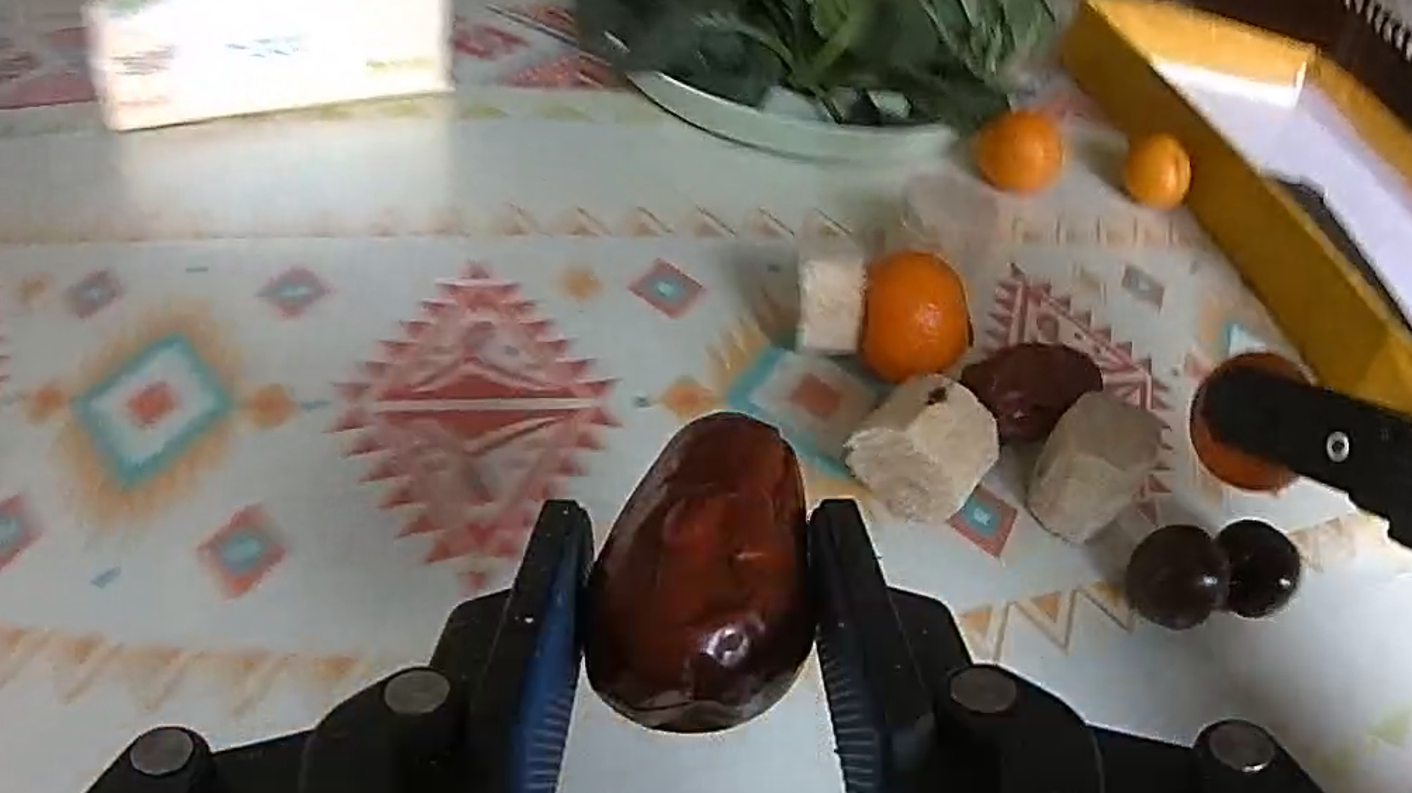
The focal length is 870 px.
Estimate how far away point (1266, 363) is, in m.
0.180
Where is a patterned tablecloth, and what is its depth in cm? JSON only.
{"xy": [168, 394], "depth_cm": 20.1}
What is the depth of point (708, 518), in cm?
10.2
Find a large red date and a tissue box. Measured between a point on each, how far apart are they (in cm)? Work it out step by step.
Large red date: at (699, 578), depth ≈ 9.6 cm
Tissue box: at (266, 0), depth ≈ 26.7 cm
Offset in the image plane ≈ 20.7 cm
Depth offset = 26.7 − 9.6 = 17.1 cm
Total distance = √(offset in the image plane² + depth offset²) = √(20.7² + 17.1²) = 26.8 cm
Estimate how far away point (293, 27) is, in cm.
27.6
